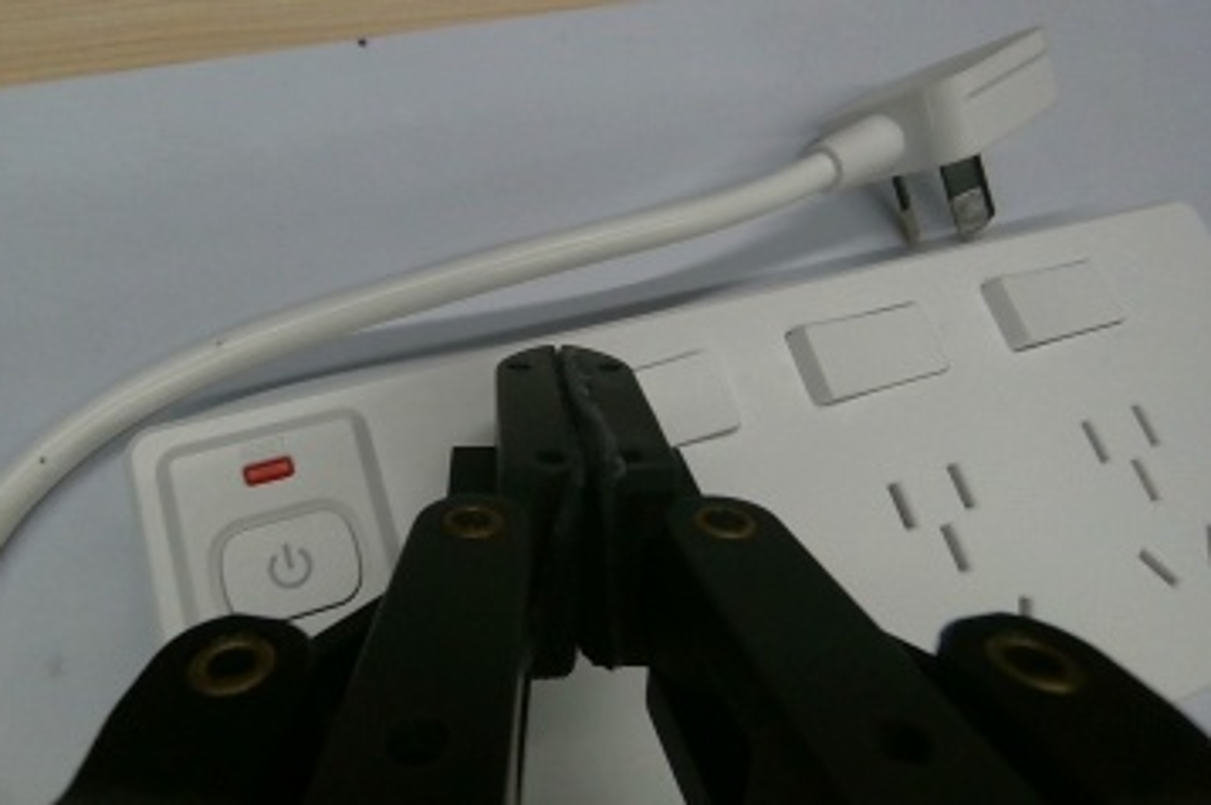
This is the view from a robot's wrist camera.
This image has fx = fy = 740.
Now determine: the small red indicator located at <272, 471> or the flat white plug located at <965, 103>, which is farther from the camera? flat white plug
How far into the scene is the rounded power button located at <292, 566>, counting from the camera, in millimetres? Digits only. 98
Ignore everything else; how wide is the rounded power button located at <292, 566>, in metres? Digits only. 0.018
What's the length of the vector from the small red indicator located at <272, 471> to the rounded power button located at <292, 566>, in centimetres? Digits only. 1.3
